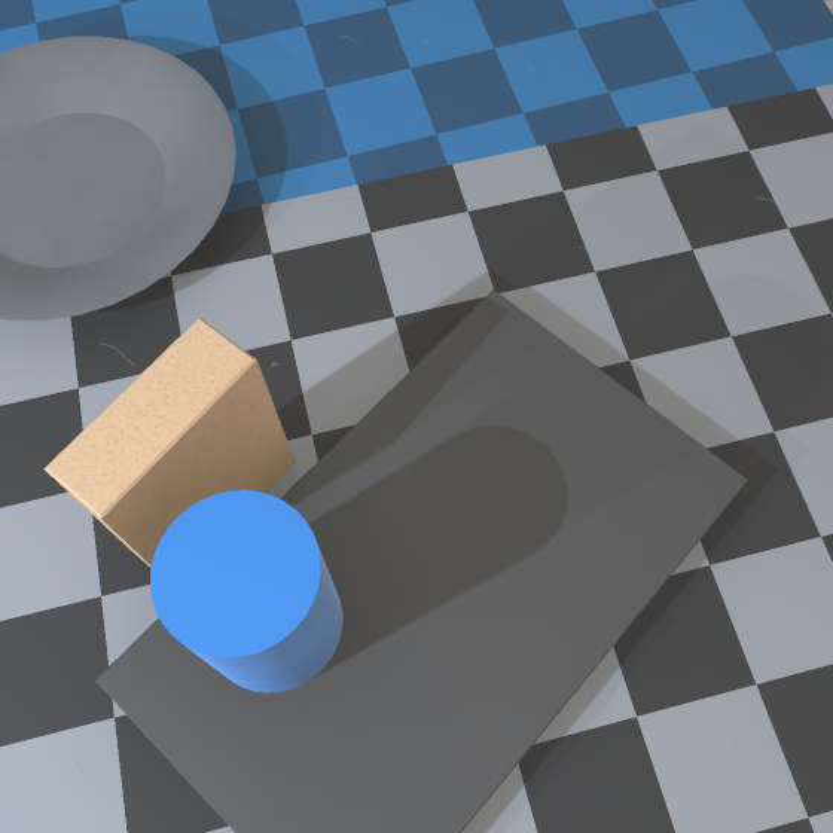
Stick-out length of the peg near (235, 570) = 0.063m
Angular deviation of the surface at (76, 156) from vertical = 90 deg
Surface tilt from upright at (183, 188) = 64 deg
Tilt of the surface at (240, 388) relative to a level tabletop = 89 deg
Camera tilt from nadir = 24 deg
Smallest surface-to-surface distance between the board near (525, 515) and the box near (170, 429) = 0.006m
